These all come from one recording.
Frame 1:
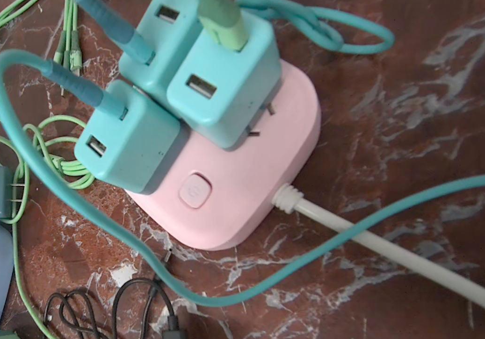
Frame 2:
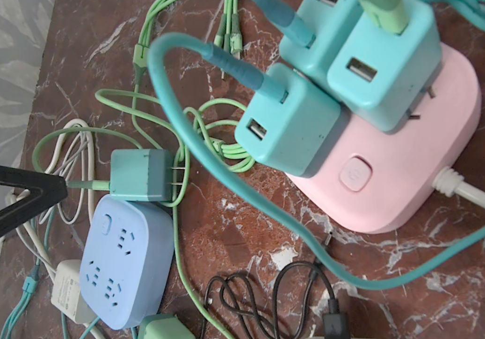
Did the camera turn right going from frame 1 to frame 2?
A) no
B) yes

A

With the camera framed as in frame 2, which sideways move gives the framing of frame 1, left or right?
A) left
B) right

B

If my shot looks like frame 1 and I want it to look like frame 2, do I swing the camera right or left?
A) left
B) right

A

